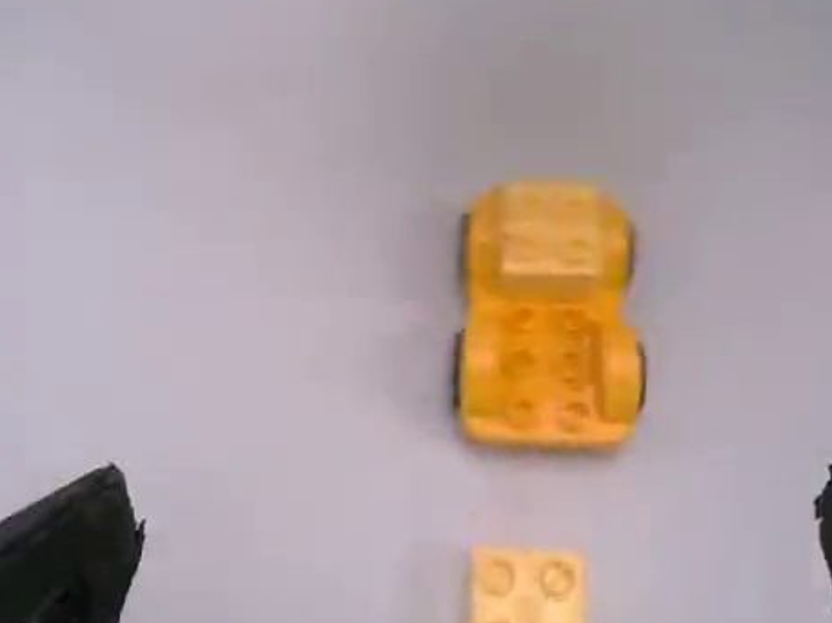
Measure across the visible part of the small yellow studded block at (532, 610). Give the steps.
Real size ≈ 3.2 cm
Edge pixels: (469, 610), (585, 610)
Size in the image = 585 - 469 = 116 px
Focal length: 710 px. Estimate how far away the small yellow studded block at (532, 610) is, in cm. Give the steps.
Depth = focal length · real size / size in the image = 710 · 3.2 / 116 = 19.6 cm
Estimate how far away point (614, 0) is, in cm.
35.6
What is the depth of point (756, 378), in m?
0.25
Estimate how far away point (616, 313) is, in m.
0.24
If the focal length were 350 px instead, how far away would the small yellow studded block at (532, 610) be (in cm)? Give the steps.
Depth = focal length · real size / size in the image = 350 · 3.2 / 116 = 9.7 cm
